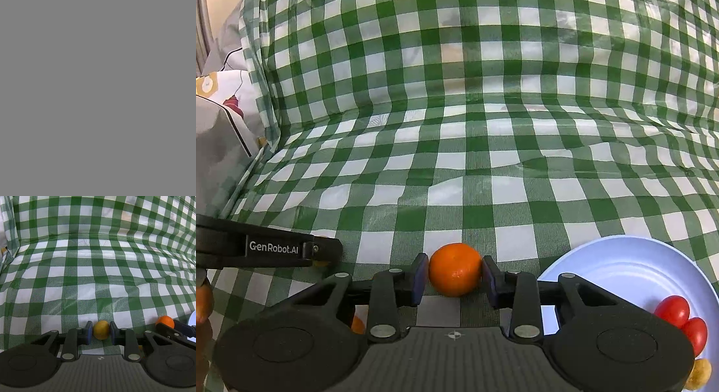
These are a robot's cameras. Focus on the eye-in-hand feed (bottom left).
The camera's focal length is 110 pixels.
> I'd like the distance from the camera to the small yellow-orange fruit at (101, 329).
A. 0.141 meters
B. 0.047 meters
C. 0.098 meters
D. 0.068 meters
A.
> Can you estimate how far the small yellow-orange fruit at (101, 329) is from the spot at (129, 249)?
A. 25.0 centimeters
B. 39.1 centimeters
A.
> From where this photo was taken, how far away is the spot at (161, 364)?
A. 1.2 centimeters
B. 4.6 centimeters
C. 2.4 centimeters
B.
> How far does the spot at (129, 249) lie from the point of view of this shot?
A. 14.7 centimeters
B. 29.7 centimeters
B.
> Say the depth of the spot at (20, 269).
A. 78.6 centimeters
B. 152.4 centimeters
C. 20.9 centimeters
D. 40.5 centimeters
C.
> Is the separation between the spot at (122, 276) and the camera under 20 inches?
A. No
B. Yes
B.
